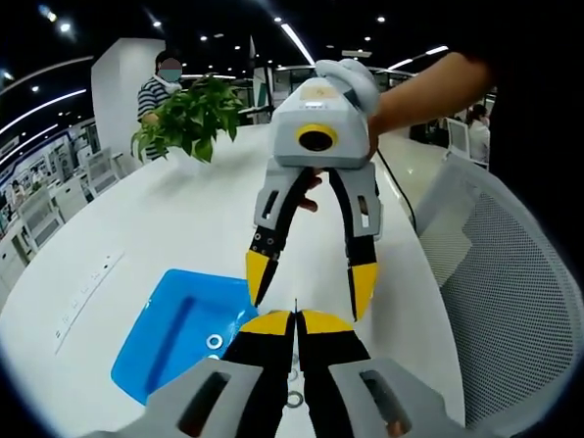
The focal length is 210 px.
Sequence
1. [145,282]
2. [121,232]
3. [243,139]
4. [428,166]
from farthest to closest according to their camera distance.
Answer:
[428,166]
[243,139]
[121,232]
[145,282]

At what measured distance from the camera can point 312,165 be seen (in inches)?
6.69

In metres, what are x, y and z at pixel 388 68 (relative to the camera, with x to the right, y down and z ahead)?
(2.767, -4.347, 4.300)

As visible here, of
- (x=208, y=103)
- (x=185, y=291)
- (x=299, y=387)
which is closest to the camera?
(x=299, y=387)

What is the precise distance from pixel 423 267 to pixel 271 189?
0.846 feet

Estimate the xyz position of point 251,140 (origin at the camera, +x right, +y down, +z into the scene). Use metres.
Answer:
(-0.230, -0.442, 1.095)

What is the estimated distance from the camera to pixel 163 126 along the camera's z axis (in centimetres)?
51.0

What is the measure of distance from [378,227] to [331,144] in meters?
0.07

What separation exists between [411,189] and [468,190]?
2319 mm

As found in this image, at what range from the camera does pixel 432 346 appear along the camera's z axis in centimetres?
16.2

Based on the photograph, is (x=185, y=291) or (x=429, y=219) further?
(x=429, y=219)

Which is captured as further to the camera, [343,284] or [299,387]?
[343,284]

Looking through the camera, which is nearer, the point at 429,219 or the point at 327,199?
the point at 429,219

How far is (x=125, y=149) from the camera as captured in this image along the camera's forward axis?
2.08m

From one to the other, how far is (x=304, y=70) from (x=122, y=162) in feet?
16.88

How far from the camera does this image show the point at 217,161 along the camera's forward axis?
79.7cm

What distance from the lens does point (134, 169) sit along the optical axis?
2237mm

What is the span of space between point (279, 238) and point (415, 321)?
0.640 ft

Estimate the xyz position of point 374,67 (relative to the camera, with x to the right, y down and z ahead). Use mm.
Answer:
(2344, -4325, 4372)

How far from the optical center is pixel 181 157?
608 mm

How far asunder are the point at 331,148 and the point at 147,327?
0.26 metres

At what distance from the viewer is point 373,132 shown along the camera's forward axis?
0.682 feet

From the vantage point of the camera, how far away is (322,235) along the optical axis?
35.4 centimetres
